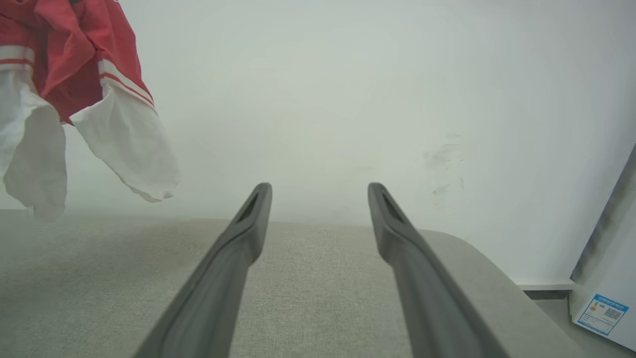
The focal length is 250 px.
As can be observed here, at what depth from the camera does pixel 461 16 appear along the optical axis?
0.50 meters

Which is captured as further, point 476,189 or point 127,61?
point 476,189

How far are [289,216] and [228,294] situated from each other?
1.922 feet

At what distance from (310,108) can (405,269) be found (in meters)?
0.53

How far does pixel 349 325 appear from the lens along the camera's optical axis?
264mm

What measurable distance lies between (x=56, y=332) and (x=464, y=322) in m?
0.36

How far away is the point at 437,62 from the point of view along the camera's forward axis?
53.3cm

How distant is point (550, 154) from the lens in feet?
1.99

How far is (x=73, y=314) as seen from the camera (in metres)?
0.24

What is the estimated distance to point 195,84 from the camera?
543 millimetres

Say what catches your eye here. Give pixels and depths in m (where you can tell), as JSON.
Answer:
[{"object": "label", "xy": [603, 311]}, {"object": "pale wall", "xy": [347, 99], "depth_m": 0.557}, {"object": "garment", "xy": [75, 64], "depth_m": 0.195}]

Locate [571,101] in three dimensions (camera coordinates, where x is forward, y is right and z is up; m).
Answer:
(0.562, 0.616, 0.184)

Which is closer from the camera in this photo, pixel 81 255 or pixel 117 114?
pixel 117 114

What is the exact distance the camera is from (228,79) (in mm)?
540

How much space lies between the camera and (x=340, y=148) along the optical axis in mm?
593

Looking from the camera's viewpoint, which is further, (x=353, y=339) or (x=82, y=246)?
(x=82, y=246)

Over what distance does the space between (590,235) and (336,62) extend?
0.90 m

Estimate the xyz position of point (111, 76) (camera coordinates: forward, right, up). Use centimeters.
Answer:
(20.9, -18.5, 8.9)
